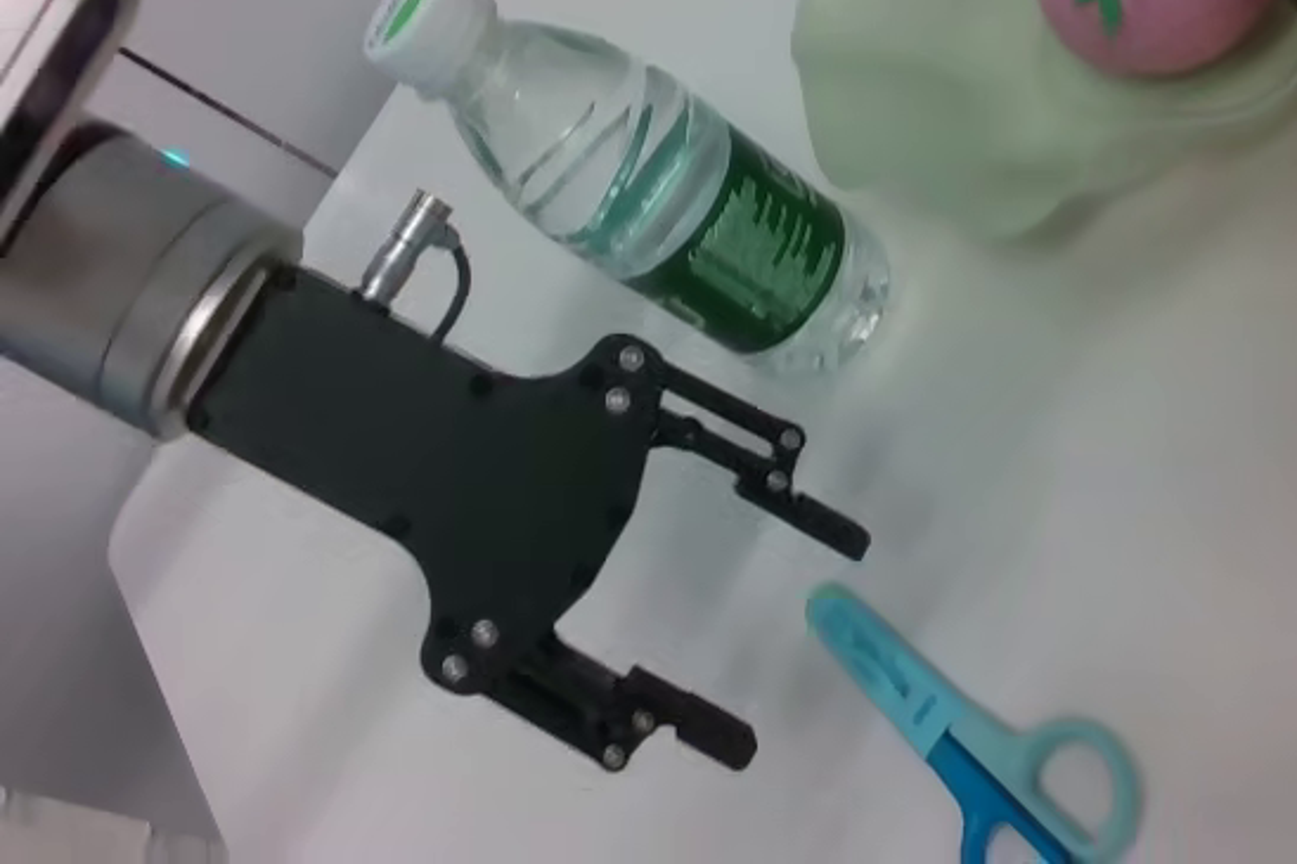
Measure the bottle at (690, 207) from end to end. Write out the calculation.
Actual span ≈ 17.8 cm
Opposite edges: (380, 9), (874, 325)
Span in the image = sqrt((874 - 380)^2 + (325 - 9)^2) = 586 px
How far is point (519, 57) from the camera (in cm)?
38.8
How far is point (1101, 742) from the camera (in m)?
0.342
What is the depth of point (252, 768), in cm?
59.3
